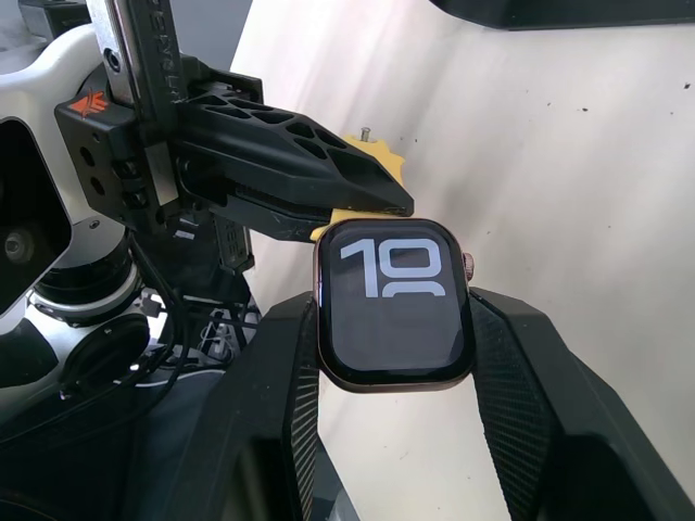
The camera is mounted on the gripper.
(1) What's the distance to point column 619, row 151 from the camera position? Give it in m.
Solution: 0.127
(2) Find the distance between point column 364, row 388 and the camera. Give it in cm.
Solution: 8.8
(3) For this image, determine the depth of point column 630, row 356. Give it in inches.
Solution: 4.4
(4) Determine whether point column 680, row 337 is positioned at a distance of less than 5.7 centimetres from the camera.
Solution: No.
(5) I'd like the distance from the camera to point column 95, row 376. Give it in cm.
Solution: 30.4
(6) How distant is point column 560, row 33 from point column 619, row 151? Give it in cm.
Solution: 5.8
